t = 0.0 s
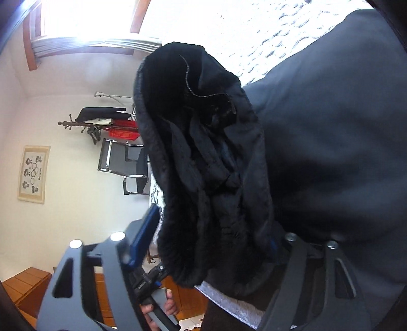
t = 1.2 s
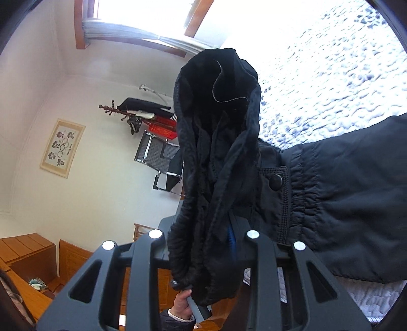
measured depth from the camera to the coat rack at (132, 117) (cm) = 199
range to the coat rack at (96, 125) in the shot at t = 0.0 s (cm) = 169
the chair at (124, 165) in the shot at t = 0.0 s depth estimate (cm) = 177
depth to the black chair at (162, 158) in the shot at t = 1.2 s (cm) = 191
